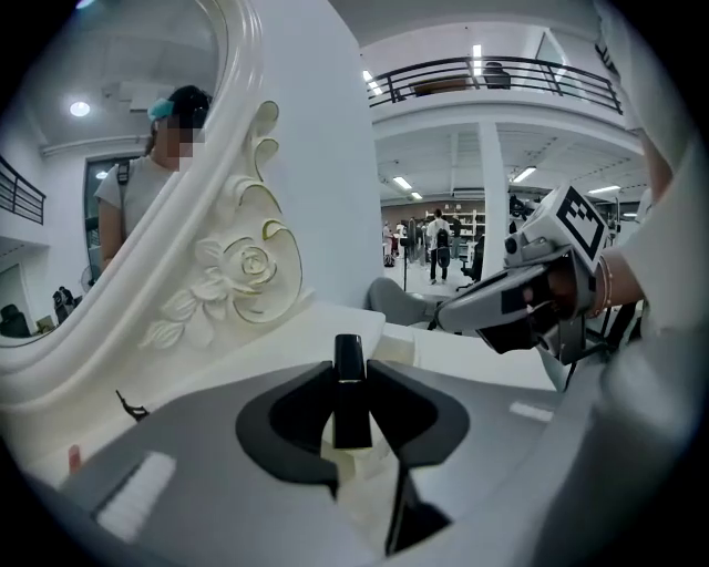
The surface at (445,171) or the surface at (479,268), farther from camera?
the surface at (445,171)
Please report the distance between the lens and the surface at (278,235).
0.2 m
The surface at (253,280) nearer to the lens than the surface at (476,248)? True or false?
true
